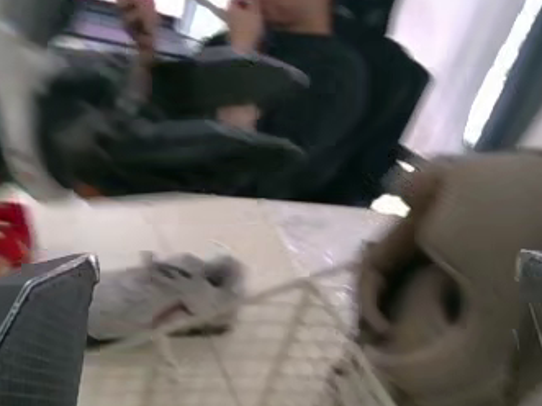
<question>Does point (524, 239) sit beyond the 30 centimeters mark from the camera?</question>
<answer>no</answer>
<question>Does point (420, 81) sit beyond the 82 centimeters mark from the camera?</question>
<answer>yes</answer>
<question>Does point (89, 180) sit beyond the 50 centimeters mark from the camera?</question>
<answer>no</answer>
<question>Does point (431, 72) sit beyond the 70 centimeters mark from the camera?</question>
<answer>yes</answer>
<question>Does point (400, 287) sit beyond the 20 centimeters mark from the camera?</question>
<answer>yes</answer>
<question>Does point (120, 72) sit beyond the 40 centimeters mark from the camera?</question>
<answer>no</answer>
